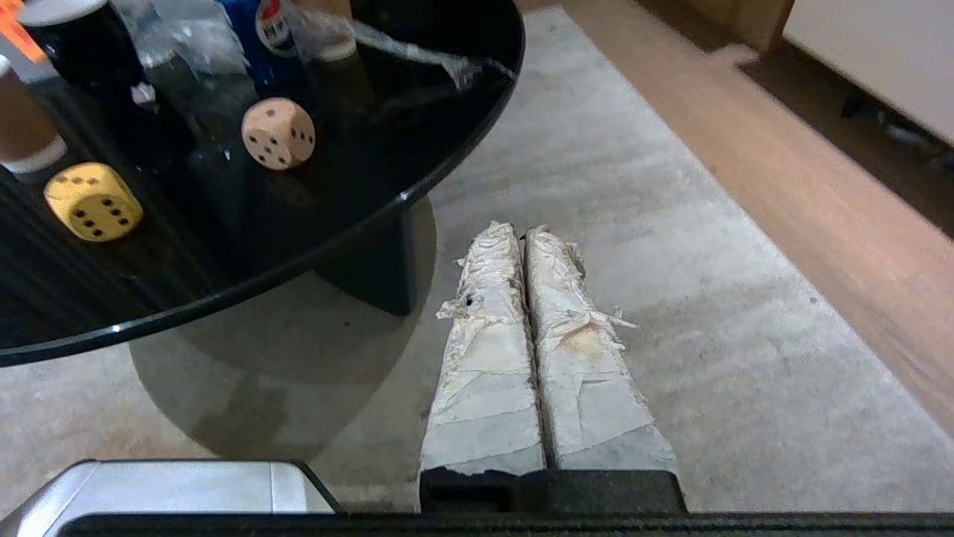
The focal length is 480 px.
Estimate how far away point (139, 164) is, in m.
0.50
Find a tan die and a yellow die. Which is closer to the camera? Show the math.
Tan die: pixel (279, 133), depth: about 43.8 cm
Yellow die: pixel (93, 202), depth: about 39.7 cm
Depths: 39.7 < 43.8
Closer: yellow die
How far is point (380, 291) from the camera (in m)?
0.82
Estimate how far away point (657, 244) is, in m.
0.93
